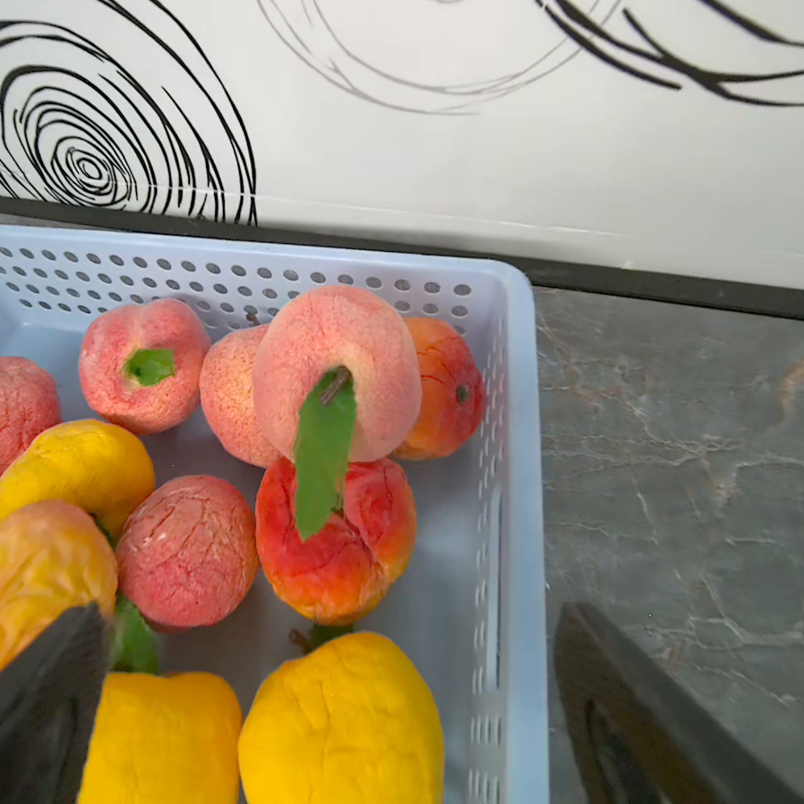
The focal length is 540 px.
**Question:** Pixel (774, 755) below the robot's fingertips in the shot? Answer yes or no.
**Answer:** Yes.

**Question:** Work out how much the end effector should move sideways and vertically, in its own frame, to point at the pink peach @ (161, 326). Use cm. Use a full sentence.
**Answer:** The alignment correction needed for the pink peach @ (161, 326) in the gripper frame is 8.8 centimeters to the left and 3.7 centimeters down.

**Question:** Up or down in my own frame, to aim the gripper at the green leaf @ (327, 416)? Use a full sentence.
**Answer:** For pointing at the green leaf @ (327, 416), the required vertical shift in the gripper's own frame is down.

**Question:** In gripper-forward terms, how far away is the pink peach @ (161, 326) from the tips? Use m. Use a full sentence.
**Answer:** Counting only the direction the gripper points, the pink peach @ (161, 326) is ahead of the jaw tips by 0.182 meters.

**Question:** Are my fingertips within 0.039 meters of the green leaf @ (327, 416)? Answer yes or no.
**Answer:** no

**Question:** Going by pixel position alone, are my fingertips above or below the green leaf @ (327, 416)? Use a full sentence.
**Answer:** In the image, the fingertips are below the green leaf @ (327, 416).

